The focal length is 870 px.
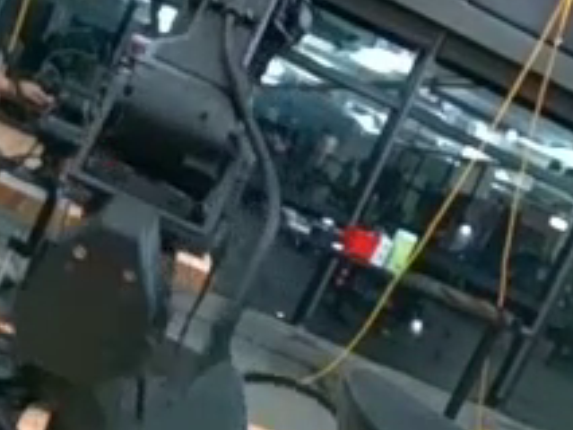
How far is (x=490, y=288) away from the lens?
15.204ft

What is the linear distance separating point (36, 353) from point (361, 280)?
4.17 meters

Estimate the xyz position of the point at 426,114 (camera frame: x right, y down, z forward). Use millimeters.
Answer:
(696, -504, 4516)

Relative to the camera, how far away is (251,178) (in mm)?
473

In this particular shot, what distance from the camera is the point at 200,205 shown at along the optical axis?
43.1cm

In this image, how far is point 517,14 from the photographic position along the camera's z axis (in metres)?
4.53

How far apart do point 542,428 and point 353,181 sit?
1676mm

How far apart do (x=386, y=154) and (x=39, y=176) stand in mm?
2910

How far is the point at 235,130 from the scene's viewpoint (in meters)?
0.44

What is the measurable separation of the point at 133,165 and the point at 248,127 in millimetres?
62

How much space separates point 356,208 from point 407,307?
0.59 meters

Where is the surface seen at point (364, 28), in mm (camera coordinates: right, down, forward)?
(378, -924, 4442)

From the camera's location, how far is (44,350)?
0.38 meters

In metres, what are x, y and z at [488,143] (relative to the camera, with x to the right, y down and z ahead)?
(1.015, -0.358, 4.561)

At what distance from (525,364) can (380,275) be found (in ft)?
3.06

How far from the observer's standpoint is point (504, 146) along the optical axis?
14.999ft

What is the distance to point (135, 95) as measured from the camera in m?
0.42

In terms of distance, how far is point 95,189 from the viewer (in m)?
0.41
